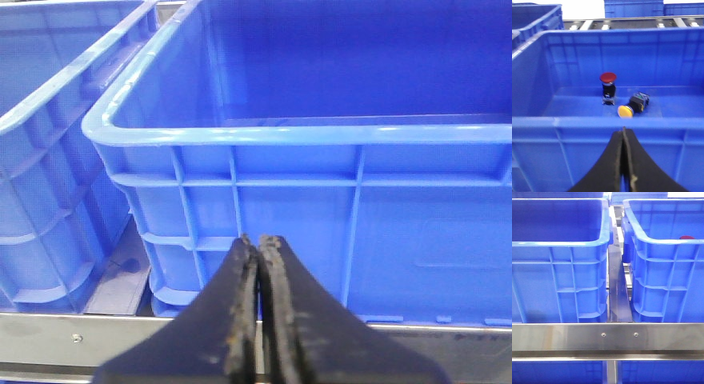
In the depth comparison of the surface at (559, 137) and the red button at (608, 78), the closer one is the surface at (559, 137).
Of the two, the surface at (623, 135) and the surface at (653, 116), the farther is the surface at (653, 116).
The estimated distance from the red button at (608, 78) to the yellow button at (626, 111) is 8.6 cm.
